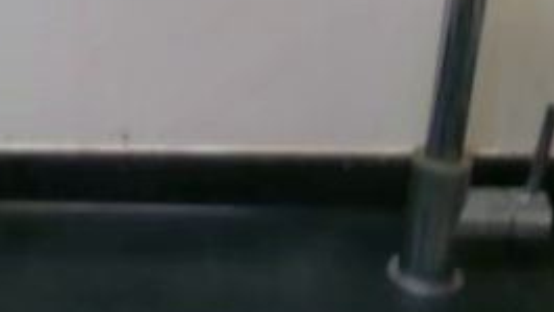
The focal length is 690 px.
1. depth from camera for the point at (149, 296)
Around 46.5 centimeters
2. What's the depth to the point at (145, 63)?
Around 52.2 centimeters
3. How far from the camera would you say the point at (15, 7) is?
Around 49.5 centimeters
4. What is the distance between the camera and the point at (536, 206)?
Around 47.5 centimeters
5. From this vantage point, how far off is the point at (513, 235)?
Around 47.3 centimeters
6. Estimate how far from the lens the point at (362, 99) is.
Around 54.6 centimeters
7. Let me know the depth of the point at (254, 262).
Around 50.4 centimeters
8. If you measured straight from the point at (145, 63) to the point at (149, 296) with a ruler, what would you get?
Around 17.7 centimeters
